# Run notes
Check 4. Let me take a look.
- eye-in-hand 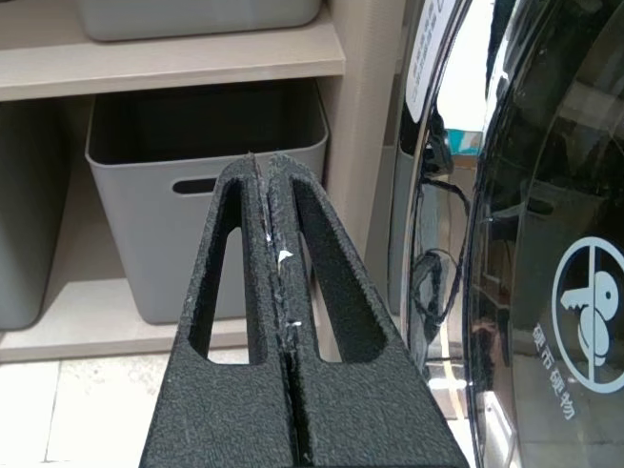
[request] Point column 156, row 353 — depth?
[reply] Approximately 0.816 m.
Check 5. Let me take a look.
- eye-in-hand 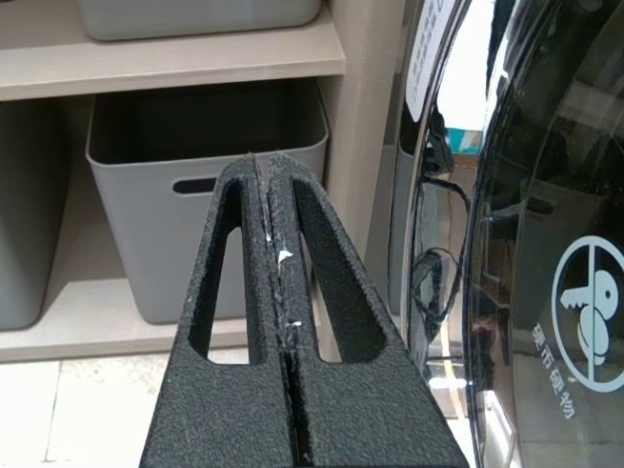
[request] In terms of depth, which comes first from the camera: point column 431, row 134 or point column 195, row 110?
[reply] Point column 431, row 134.
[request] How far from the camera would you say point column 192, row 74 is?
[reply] Approximately 0.530 m.
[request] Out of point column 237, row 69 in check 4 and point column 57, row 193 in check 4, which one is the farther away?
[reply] Point column 57, row 193 in check 4.
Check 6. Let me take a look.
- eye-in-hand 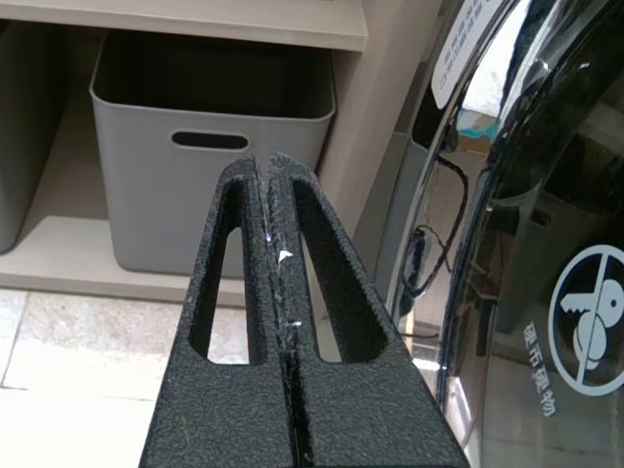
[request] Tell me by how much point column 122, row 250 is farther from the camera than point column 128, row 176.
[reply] Approximately 0.108 m.
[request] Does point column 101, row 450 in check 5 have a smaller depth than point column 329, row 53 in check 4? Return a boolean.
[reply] False
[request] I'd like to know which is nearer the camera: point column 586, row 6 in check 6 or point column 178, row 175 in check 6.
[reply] Point column 586, row 6 in check 6.
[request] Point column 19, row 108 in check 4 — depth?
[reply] Approximately 0.716 m.
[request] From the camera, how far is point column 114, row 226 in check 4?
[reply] Approximately 0.662 m.
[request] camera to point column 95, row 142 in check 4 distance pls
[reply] Approximately 0.627 m.
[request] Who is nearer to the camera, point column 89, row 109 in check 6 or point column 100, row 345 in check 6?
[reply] Point column 100, row 345 in check 6.
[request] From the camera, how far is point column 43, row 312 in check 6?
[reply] Approximately 0.770 m.
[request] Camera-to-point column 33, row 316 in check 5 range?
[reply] Approximately 0.782 m.
